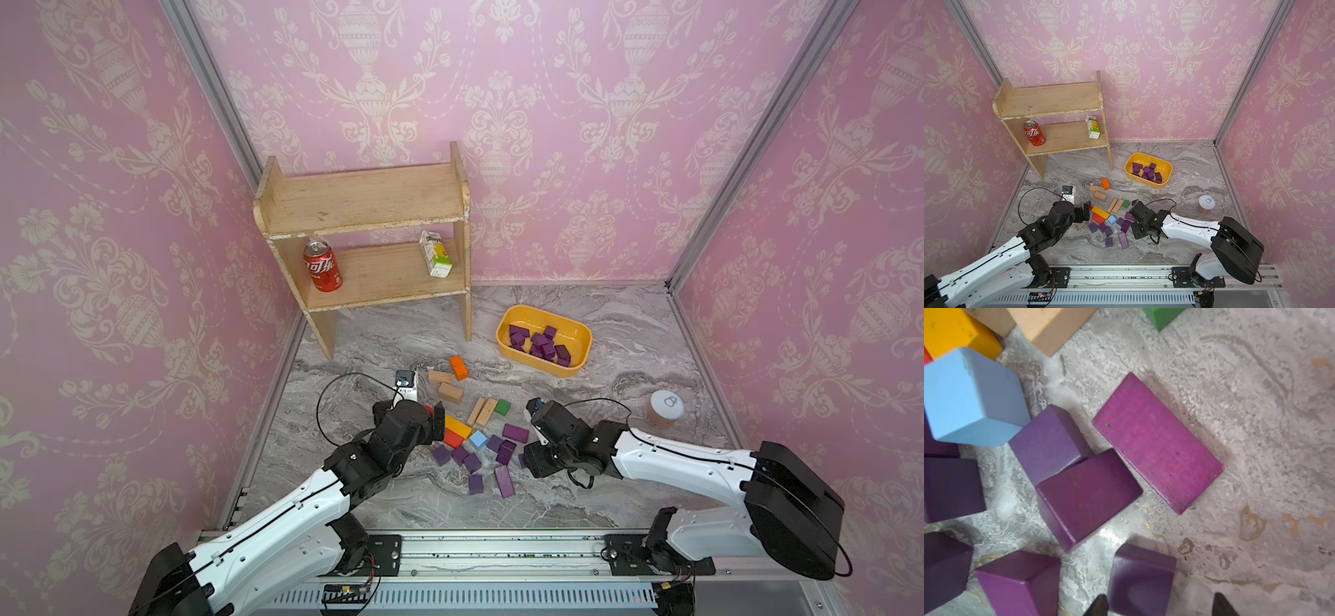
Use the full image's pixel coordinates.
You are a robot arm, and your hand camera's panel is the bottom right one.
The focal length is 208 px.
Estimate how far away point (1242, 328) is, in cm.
9.7
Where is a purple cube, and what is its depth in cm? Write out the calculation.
Pixel: (1142, 584)
Edges: (1110, 576), (1170, 591)
Apparent size = √((1170 − 1110)² + (591 − 576)²) = 62 px
Physical size ≈ 3.1 cm
Distance from the camera = focal length × physical size / apparent size = 208 × 3.1 / 62 = 10.4 cm
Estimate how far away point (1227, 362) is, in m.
0.100
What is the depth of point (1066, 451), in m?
0.100
